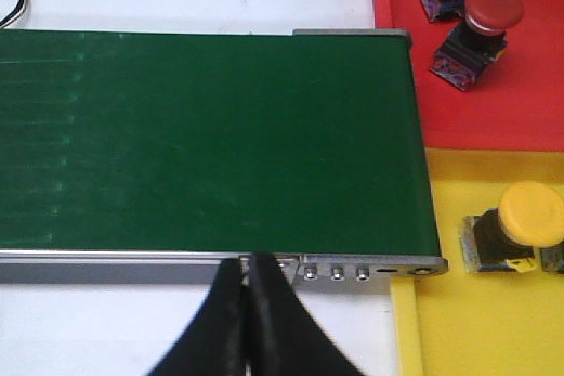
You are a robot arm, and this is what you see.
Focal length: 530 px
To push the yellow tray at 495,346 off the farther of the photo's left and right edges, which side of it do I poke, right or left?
Right.
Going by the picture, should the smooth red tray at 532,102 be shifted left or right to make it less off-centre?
Left.
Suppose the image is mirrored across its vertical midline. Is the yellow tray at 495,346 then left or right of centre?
Left.
